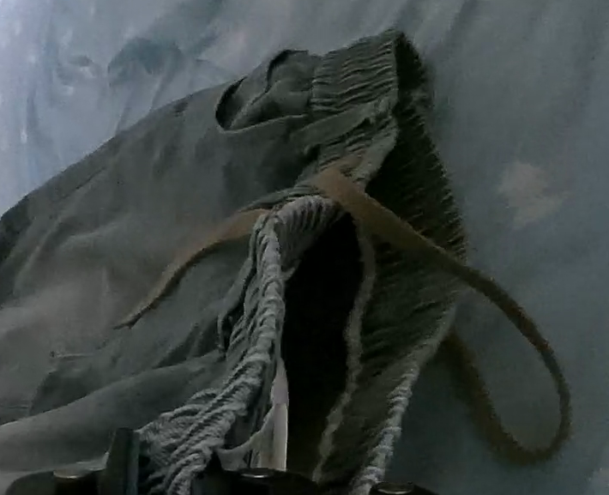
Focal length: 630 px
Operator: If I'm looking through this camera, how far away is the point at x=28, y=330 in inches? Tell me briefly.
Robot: The range from the camera to the point at x=28, y=330 is 20.7 inches.
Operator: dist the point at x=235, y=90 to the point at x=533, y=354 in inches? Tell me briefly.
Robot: Straight-line distance, the point at x=235, y=90 to the point at x=533, y=354: 8.5 inches.
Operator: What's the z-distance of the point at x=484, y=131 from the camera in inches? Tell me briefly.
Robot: From the viewpoint of this photo, the point at x=484, y=131 is 11.6 inches away.
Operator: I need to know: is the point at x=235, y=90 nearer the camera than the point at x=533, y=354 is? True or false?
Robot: false
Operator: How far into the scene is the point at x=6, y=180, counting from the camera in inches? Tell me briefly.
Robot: Relative to the camera, the point at x=6, y=180 sits at a depth of 28.2 inches.
